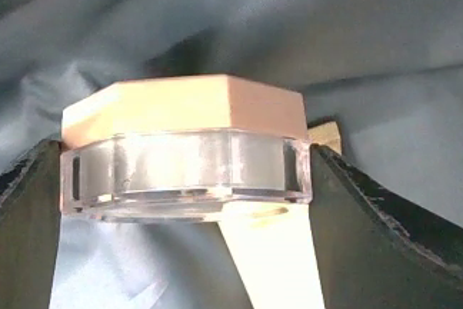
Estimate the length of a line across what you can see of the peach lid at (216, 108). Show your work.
Real size ≈ 6.0 cm
Opposite edges: (64, 114), (303, 105)
Size in pixels = √((303 - 64)² + (114 - 105)²) = 239 px
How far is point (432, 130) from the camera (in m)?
0.181
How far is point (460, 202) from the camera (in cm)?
18.2
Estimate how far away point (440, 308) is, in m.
0.067
